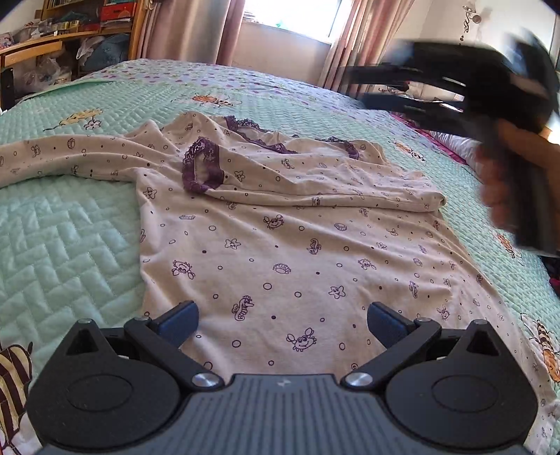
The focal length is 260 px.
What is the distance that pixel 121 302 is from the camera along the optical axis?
0.448 feet

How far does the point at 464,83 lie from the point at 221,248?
0.211m

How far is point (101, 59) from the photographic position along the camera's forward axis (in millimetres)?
1226

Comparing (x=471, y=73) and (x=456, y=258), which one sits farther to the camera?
(x=456, y=258)

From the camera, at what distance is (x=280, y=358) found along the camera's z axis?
138mm

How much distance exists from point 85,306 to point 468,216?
0.619 metres

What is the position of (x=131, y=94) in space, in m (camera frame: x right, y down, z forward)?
(-0.362, -0.352, 0.473)

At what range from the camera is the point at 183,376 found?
60 mm

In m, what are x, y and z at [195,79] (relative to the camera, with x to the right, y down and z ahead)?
(-0.309, -0.572, 0.759)

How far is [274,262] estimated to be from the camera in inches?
7.77

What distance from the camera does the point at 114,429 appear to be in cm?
3.5

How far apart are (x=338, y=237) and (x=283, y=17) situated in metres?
2.701

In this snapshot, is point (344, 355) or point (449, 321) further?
point (449, 321)

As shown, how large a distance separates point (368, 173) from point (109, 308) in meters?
0.382

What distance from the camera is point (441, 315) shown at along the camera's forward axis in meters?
0.203

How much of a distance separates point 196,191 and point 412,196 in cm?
30.6

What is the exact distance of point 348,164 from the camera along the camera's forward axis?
15.60 inches

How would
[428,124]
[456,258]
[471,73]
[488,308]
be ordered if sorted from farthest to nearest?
1. [456,258]
2. [488,308]
3. [428,124]
4. [471,73]

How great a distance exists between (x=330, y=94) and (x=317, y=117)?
32.08 inches

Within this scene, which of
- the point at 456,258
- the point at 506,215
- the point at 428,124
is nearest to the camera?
the point at 506,215

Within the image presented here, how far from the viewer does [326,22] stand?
1.921 meters

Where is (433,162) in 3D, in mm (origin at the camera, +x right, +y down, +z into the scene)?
(490, -261, 729)

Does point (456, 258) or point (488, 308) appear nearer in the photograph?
point (488, 308)
